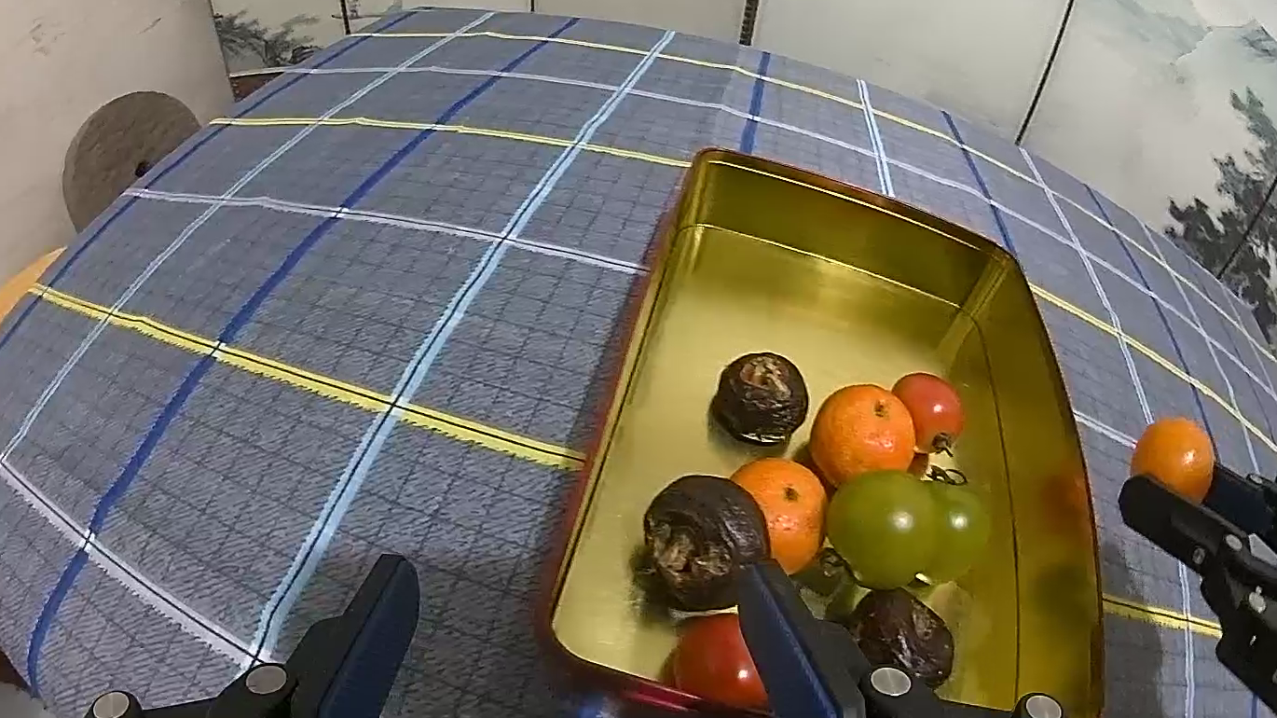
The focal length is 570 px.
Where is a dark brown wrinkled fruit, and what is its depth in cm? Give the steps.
Location: (705, 530)
Edge pixels: (650, 558), (765, 524)
Apparent span = √((765 − 650)² + (558 − 524)²) = 120 px
Real span ≈ 3.3 cm
Depth = focal length × real span / apparent span = 570 × 3.3 / 120 = 15.7 cm
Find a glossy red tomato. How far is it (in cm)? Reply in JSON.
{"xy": [938, 416], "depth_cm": 18.7}
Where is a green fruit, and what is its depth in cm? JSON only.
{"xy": [881, 517], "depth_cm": 14.5}
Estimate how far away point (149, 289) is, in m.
0.26
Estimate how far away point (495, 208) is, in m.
0.29
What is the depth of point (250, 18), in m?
1.09
